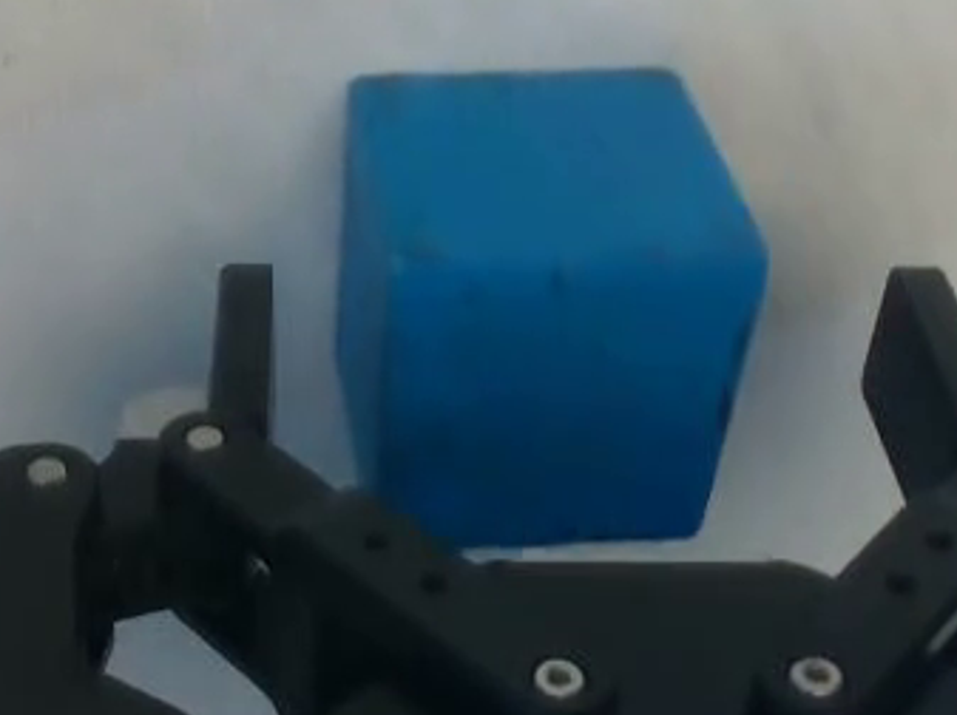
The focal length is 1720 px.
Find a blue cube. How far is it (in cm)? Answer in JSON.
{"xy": [543, 287], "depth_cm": 21.4}
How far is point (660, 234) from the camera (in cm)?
21.8
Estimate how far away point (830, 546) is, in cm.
32.5
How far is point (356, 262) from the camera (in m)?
0.244
